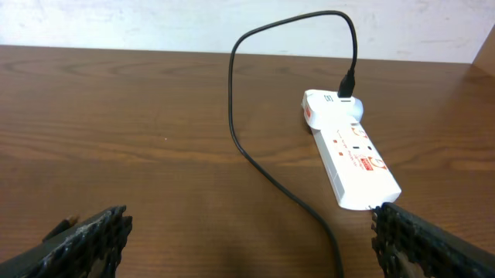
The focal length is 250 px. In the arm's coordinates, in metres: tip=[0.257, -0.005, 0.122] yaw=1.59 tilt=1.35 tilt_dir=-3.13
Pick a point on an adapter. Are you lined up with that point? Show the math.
Adapter: at (365, 185)
Spot straight below the gripper: below the picture
Offset right in the picture ≈ 0.117 m
Offset up in the picture ≈ 0.109 m
Picture right, in the arm's axes = (cos(yaw), sin(yaw)) = (cos(1.59), sin(1.59)) = (-0.019, 1.000)
Picture up, in the arm's axes = (-sin(yaw), cos(yaw)) = (-1.000, -0.019)
Move = offset right × picture right + offset up × picture up = 0.117 × (-0.019, 1.000) + 0.109 × (-1.000, -0.019) = (-0.111, 0.115) m
Goal = tip + move = (0.257, -0.005) + (-0.111, 0.115) = (0.146, 0.110) m
Length of the move = √((-0.111)² + 0.115²) = 0.160 m
Lined up (within 0.02 m)? 0.160 ≥ 0.02, so no
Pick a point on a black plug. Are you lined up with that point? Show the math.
Black plug: at (348, 82)
Spot straight below the gripper: below the picture
Offset right in the picture ≈ 0.126 m
Offset up in the picture ≈ 0.230 m
Picture right, in the arm's axes = (cos(yaw), sin(yaw)) = (cos(1.59), sin(1.59)) = (-0.019, 1.000)
Picture up, in the arm's axes = (-sin(yaw), cos(yaw)) = (-1.000, -0.019)
Move = offset right × picture right + offset up × picture up = 0.126 × (-0.019, 1.000) + 0.230 × (-1.000, -0.019) = (-0.232, 0.122) m
Goal = tip + move = (0.257, -0.005) + (-0.232, 0.122) = (0.025, 0.117) m
Length of the move = √((-0.232)² + 0.122²) = 0.262 m
Lined up (within 0.02 m)? 0.262 ≥ 0.02, so no
